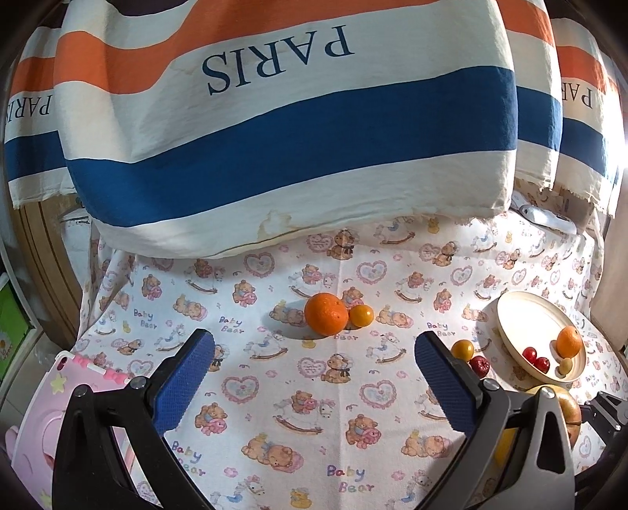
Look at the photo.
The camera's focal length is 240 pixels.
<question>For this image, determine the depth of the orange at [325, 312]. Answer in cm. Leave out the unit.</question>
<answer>25.1</answer>
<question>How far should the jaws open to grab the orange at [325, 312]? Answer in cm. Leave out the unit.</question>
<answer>4.6</answer>
